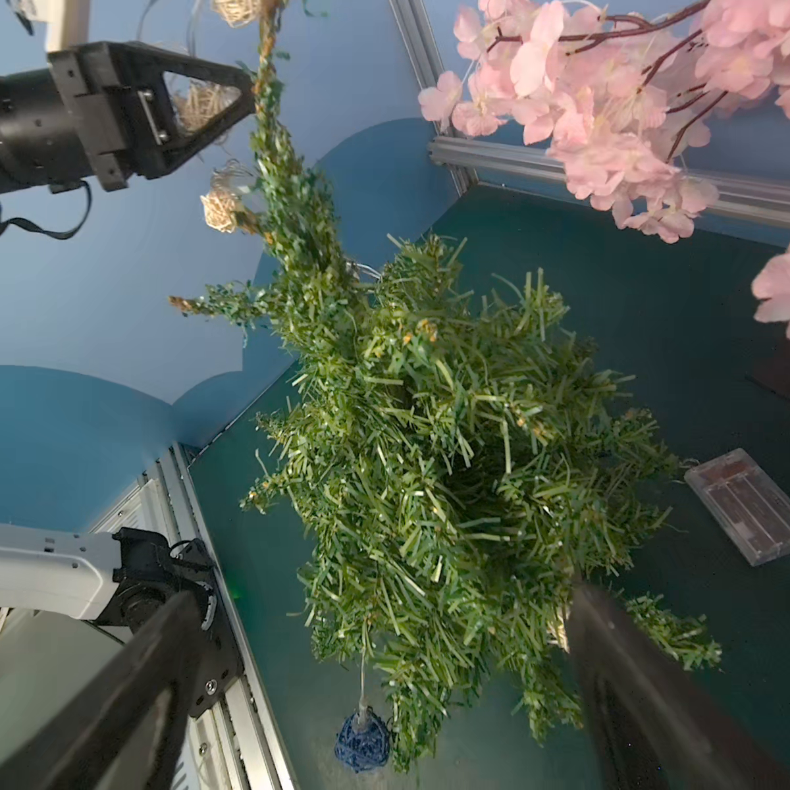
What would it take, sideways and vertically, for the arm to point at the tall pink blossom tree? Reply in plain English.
Shift 13.2 centimetres right and 11.2 centimetres up.
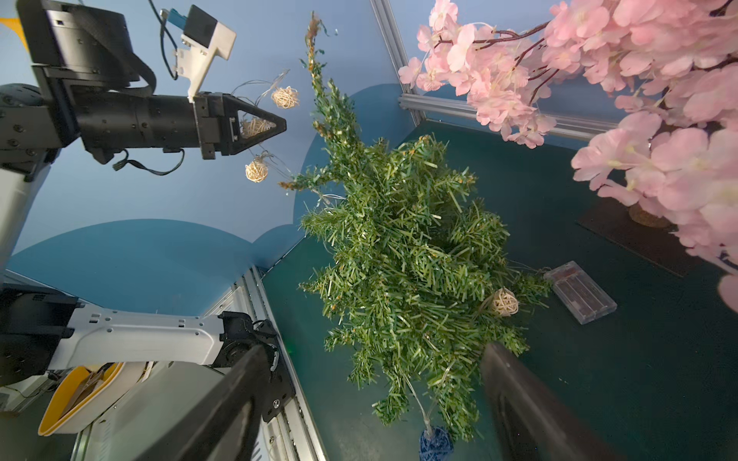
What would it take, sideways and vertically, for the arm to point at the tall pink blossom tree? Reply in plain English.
Shift 23.7 centimetres right and 11.0 centimetres up.
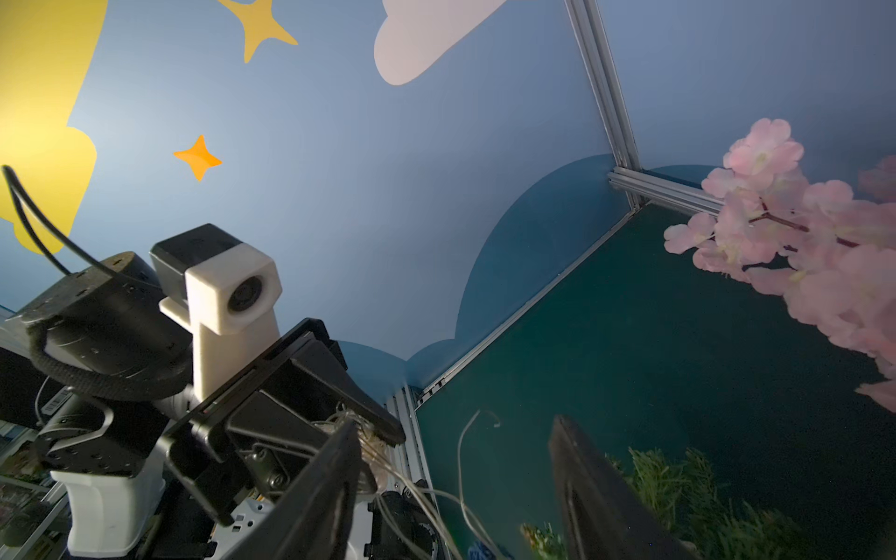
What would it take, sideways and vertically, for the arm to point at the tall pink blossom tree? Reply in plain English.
Shift 24.4 centimetres right and 1.1 centimetres up.
